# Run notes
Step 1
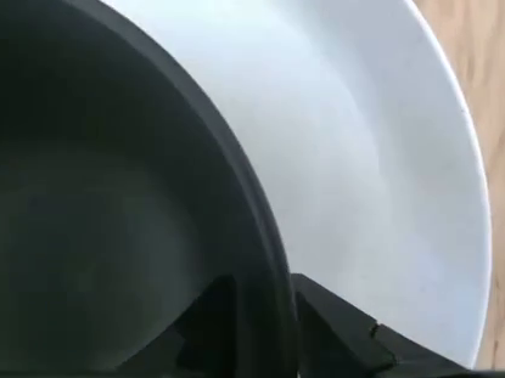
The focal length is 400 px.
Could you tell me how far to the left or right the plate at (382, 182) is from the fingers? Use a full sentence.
The sideways correction needed to align the end effector with the plate at (382, 182) is 4.3 centimeters to the right.
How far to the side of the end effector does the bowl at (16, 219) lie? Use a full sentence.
In the left-right direction, the bowl at (16, 219) is displaced from the claw by 8.2 centimeters to the left.
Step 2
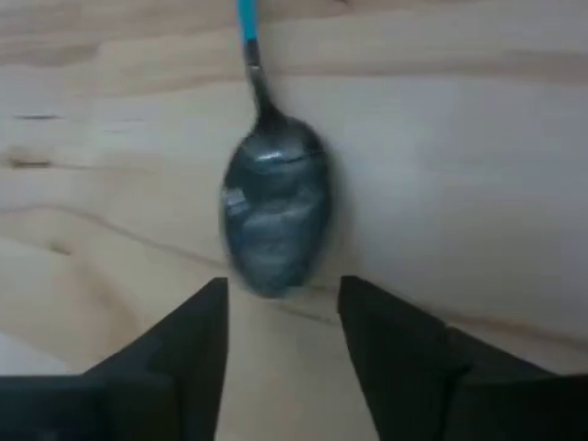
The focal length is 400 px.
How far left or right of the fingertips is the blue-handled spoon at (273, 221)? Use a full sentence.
The left/right gap between the gripper fingers and the blue-handled spoon at (273, 221) measures 0.4 centimeters to the left.
